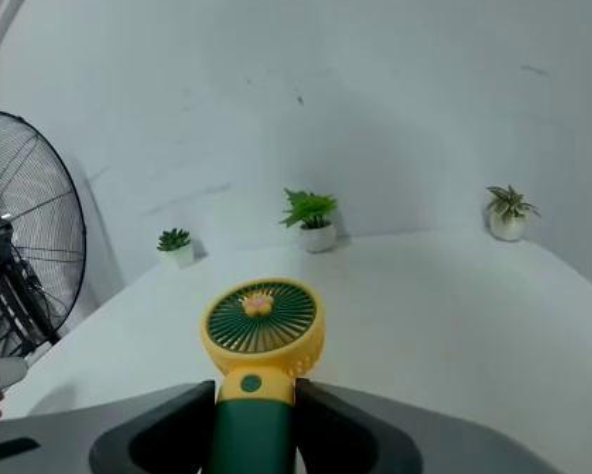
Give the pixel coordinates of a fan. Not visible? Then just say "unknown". x=263, y=322
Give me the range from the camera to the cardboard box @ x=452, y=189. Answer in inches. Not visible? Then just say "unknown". unknown
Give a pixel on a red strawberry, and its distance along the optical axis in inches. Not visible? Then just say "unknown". unknown
